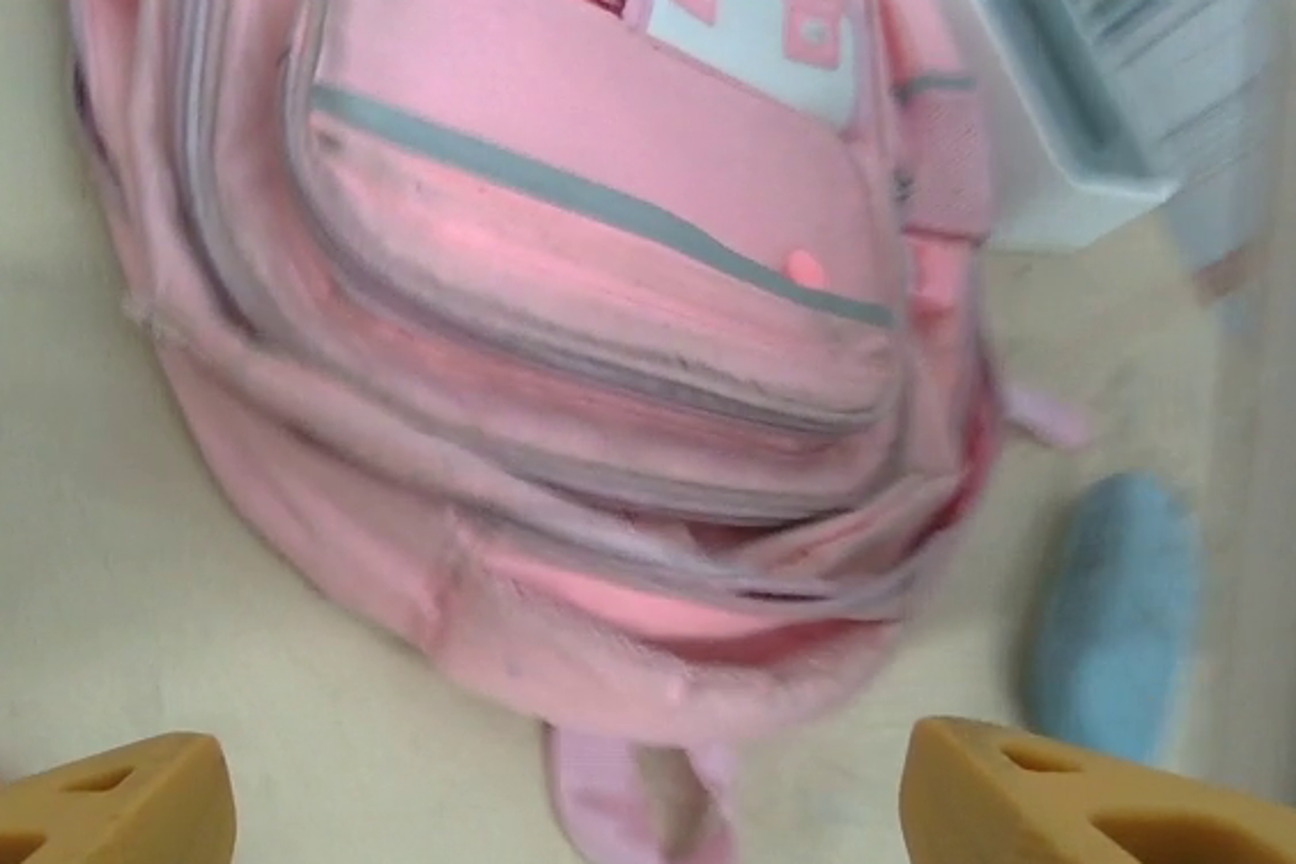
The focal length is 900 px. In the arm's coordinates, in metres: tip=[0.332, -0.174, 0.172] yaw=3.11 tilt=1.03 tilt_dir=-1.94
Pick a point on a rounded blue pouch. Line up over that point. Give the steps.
Rounded blue pouch: at (1113, 616)
Spot straight below the gripper: (244, 845)
Offset right in the image ≈ 0.325 m
Offset up in the image ≈ 0.094 m
Image right, in the arm's axes = (cos(yaw), sin(yaw)) = (cos(3.11), sin(3.11)) = (-1.000, 0.032)
Image up, in the arm's axes = (-sin(yaw), cos(yaw)) = (-0.032, -1.000)
Move = offset right · image right + offset up · image up = 0.325 · (-1.000, 0.032) + 0.094 · (-0.032, -1.000) = (-0.328, -0.084) m
Target = tip + move = (0.332, -0.174) + (-0.328, -0.084) = (0.004, -0.258) m
Length of the move = √((-0.328)² + (-0.084)²) = 0.339 m
Lined up before the move (within 0.02 m)? 0.339 ≥ 0.02, so no
